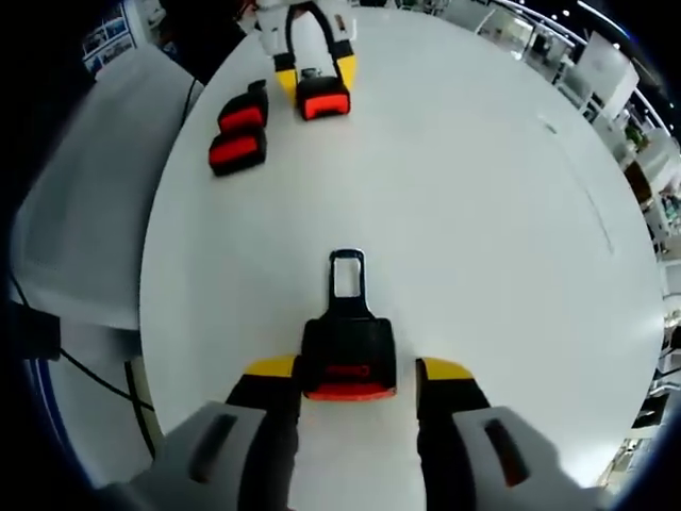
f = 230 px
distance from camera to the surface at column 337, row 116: 20 cm
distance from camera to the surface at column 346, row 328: 12 cm
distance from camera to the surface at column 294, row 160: 18 cm
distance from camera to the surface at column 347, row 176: 17 cm
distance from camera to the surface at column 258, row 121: 18 cm
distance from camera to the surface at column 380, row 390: 10 cm
